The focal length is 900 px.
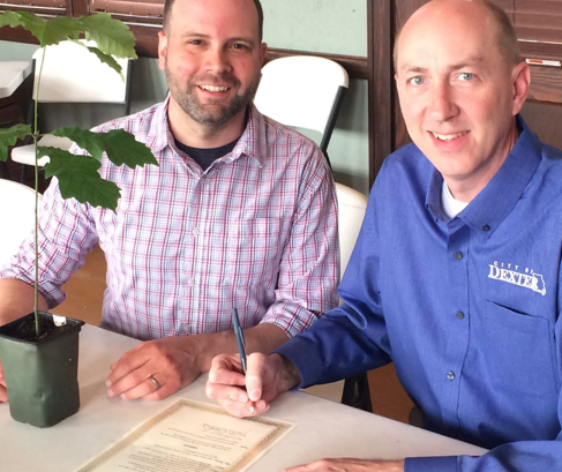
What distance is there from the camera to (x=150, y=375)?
1.51 meters

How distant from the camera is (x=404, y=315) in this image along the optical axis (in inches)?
63.0

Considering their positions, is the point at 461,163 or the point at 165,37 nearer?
the point at 461,163

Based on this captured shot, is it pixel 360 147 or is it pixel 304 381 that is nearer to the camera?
pixel 304 381

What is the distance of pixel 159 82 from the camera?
190 inches

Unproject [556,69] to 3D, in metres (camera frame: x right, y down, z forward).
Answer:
(1.06, -0.64, 3.43)

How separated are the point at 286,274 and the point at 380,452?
28.6 inches

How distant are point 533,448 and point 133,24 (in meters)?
4.04

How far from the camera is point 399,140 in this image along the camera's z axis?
4024 mm

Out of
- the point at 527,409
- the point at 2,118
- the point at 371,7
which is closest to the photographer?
the point at 527,409

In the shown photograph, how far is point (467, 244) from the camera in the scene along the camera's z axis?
146 cm

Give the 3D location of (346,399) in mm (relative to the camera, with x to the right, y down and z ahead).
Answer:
(130, 323, 1757)

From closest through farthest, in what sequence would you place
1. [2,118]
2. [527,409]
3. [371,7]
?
[527,409] → [371,7] → [2,118]

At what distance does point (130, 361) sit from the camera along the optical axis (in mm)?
1523

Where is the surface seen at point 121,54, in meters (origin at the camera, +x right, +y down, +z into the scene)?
(-0.23, -0.27, 1.33)

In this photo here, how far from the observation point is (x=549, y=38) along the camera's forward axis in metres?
3.40

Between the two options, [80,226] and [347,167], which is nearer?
[80,226]

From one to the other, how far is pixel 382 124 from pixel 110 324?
2.26 m

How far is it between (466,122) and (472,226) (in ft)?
0.55

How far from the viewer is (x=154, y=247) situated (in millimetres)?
1948

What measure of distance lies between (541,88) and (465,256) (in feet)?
7.31

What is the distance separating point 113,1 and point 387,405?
2913 millimetres

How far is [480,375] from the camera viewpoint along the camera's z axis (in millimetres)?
1479
